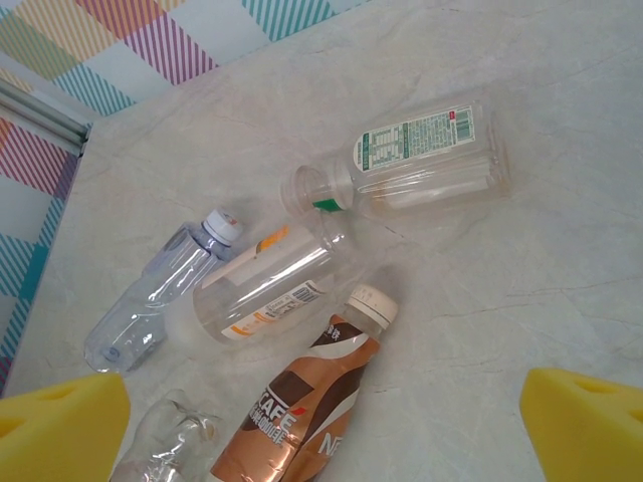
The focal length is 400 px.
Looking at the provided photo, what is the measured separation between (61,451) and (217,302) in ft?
0.716

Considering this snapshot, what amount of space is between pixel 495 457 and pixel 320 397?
10.2 cm

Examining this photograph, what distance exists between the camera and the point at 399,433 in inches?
9.70

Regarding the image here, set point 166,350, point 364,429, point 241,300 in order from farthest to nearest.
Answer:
point 166,350
point 241,300
point 364,429

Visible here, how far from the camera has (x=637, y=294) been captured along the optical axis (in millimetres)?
209

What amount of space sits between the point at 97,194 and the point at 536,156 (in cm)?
53.7

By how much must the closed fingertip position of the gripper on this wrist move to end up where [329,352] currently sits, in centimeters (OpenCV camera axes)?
(0.6, 3.4, 15.3)

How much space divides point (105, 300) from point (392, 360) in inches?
13.80

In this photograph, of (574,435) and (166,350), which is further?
(166,350)

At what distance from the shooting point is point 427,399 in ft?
0.803

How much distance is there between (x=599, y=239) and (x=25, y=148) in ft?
2.517

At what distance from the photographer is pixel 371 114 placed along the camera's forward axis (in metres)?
0.345

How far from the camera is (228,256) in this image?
0.352m

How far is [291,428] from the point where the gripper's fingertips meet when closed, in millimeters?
153

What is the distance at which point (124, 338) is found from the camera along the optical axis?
1.143 ft

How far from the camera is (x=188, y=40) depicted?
1.587ft

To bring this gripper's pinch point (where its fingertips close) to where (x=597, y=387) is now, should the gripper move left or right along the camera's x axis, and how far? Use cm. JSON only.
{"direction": "right", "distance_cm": 5.5}

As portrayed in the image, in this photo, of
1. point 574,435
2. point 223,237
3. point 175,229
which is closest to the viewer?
point 574,435

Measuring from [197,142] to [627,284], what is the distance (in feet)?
1.396

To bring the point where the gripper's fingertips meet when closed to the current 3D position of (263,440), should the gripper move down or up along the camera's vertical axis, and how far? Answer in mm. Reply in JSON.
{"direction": "down", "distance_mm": 80}

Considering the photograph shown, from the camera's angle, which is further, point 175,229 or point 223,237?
point 175,229

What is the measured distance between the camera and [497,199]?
0.866 feet

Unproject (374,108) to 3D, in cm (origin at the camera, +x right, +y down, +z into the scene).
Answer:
(5.0, -11.7, 34.6)

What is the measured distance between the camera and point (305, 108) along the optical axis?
0.390m

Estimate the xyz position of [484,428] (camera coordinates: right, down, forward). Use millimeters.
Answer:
(96, 106, 224)

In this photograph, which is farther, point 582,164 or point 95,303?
point 95,303

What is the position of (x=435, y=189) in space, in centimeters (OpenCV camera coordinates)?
(8.0, -3.6, 26.5)
